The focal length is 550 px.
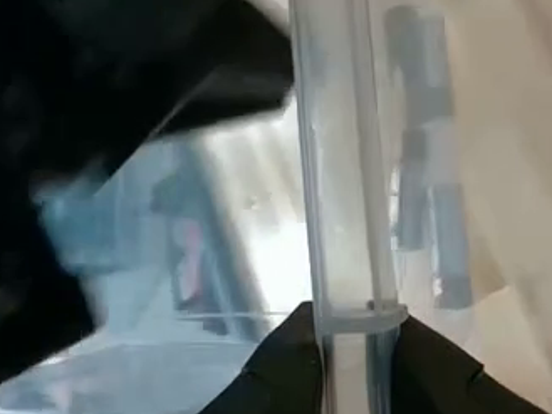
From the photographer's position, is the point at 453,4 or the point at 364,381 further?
the point at 453,4

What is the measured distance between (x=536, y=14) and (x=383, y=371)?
22.9 cm

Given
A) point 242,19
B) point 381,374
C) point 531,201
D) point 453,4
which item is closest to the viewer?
point 381,374

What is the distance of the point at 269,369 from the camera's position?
0.07 m

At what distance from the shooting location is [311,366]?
75 mm

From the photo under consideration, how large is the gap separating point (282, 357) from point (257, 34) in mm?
107

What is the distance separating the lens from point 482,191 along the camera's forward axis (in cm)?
28.8

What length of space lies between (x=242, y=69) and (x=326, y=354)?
0.09 meters

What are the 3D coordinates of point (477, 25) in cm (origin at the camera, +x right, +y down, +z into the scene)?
(10.5, -9.4, 28.1)

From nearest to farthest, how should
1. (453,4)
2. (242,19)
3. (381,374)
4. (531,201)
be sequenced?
(381,374) < (242,19) < (531,201) < (453,4)

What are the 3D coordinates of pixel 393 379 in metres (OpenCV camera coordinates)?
(0.018, 0.027, 0.083)

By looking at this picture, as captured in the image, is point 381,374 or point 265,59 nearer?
point 381,374

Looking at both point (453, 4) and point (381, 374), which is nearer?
point (381, 374)

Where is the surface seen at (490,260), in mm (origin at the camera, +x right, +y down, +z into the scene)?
(116, 29, 287)

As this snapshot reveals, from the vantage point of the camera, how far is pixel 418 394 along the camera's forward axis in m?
0.07

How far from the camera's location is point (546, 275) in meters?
0.26

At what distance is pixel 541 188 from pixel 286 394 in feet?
0.77

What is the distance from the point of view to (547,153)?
0.835ft

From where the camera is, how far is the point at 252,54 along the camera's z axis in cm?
15.6

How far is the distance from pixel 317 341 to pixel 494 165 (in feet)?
0.74

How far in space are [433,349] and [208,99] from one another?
12.0cm

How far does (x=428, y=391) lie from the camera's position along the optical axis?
0.07 meters

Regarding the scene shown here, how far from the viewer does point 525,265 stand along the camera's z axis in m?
0.27
